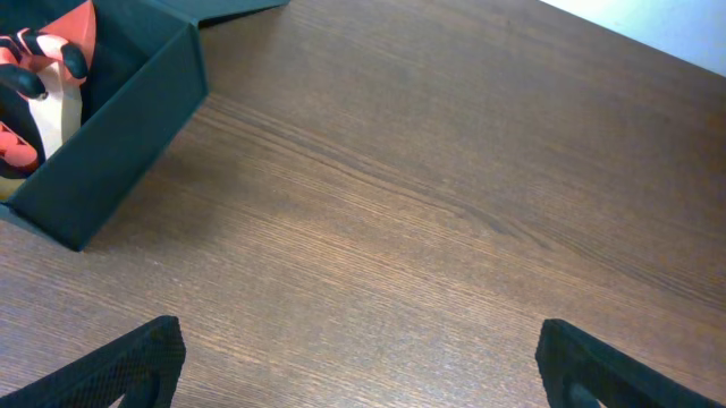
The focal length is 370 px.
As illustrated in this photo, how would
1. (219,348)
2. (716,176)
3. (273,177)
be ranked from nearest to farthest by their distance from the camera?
1. (219,348)
2. (273,177)
3. (716,176)

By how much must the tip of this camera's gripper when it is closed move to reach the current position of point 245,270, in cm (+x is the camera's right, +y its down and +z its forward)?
(-9.2, 2.0, 20.2)

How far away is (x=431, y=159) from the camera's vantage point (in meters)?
0.386

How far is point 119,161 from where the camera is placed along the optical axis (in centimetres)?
27.4

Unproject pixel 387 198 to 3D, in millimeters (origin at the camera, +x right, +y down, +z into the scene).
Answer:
(27, -4, 354)

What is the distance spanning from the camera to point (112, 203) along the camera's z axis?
0.941 ft

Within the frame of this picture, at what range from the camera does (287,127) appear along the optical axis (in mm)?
364

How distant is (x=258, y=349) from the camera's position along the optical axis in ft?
0.897

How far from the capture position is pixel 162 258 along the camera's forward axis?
0.286 m

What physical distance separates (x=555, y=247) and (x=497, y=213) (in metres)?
0.068

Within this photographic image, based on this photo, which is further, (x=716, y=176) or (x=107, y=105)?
(x=716, y=176)

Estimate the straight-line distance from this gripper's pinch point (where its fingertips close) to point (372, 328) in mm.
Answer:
215

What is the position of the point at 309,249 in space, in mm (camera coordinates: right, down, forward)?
(-43, 40, 315)

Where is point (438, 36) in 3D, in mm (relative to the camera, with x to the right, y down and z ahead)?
(102, -215, 476)

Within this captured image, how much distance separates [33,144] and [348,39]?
1.063ft

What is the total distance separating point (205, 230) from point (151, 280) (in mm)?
54

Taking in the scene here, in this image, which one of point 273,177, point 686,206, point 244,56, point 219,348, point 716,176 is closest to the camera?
point 219,348

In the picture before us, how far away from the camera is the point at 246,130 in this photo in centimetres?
35.2

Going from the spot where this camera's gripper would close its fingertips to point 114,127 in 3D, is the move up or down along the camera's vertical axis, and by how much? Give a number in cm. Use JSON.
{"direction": "up", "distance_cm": 8.7}

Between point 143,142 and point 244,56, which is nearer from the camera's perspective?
point 143,142

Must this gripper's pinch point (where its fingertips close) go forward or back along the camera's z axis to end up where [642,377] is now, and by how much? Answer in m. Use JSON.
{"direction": "back", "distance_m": 0.031}

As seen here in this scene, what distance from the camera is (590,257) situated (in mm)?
378

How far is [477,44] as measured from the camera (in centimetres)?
48.6

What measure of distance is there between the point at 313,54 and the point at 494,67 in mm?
234

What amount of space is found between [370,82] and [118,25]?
0.243 metres

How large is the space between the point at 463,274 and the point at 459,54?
289 millimetres

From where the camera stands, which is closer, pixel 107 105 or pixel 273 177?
pixel 107 105
